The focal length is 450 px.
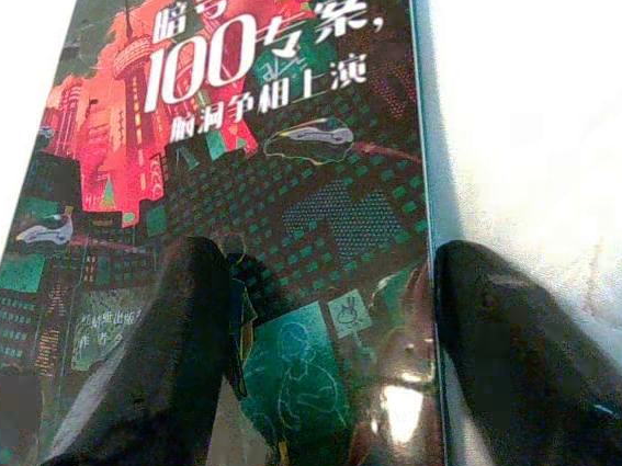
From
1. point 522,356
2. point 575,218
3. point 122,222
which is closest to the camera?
point 522,356

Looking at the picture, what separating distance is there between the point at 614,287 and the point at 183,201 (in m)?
0.105

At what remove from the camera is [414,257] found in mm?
92

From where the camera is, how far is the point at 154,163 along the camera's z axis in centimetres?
13.8

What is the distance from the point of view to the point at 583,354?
0.208 ft

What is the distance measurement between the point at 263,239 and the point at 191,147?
4.3cm

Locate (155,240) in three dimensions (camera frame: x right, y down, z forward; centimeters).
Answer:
(-4.5, 0.2, 12.6)

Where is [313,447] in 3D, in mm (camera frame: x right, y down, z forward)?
(0, 43, 89)

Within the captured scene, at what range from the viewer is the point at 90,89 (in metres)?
0.164

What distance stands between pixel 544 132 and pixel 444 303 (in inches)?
1.73

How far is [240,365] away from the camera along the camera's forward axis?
101 millimetres

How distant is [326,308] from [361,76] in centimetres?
5.9

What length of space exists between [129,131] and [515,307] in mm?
129

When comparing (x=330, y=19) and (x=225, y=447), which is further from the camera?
(x=330, y=19)

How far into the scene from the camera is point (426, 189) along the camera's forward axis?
0.098 metres

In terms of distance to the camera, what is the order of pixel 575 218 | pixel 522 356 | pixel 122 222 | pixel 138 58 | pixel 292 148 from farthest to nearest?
pixel 138 58 > pixel 122 222 > pixel 292 148 > pixel 575 218 > pixel 522 356

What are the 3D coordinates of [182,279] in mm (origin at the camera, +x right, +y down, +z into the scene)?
(-24, 9, 82)

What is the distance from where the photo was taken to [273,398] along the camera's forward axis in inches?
3.76

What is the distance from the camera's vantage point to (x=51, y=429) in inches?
4.63

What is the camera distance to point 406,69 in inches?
4.24

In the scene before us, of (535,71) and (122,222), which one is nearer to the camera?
(535,71)

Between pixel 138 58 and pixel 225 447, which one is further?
pixel 138 58

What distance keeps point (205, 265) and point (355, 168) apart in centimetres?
4.1
